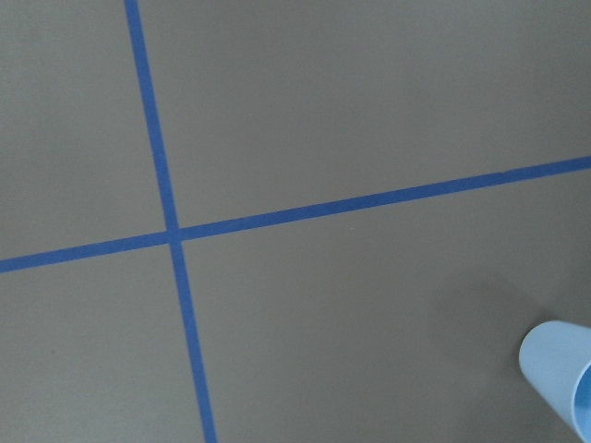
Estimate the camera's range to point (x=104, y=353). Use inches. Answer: About 13.5 inches.
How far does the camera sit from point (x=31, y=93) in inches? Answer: About 12.9 inches.
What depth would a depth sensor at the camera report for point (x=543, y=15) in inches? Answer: About 13.3 inches.
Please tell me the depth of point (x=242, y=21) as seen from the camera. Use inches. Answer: About 13.0 inches.
